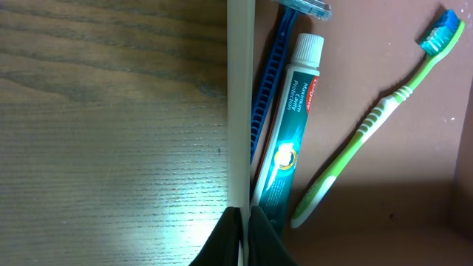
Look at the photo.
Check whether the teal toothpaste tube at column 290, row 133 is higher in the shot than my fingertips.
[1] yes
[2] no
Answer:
[1] yes
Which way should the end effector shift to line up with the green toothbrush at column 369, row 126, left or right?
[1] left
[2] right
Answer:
[2] right
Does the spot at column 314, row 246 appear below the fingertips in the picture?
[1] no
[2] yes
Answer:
[2] yes
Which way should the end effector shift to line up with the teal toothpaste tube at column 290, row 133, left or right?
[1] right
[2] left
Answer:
[1] right
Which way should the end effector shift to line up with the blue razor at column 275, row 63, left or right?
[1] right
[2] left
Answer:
[1] right
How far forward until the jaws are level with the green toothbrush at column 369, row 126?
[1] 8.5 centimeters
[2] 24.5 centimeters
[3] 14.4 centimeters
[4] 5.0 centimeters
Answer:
[1] 8.5 centimeters
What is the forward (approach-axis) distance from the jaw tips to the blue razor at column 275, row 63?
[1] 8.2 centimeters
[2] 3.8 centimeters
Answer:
[1] 8.2 centimeters
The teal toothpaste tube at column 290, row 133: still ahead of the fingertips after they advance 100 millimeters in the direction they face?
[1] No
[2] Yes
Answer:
[1] No
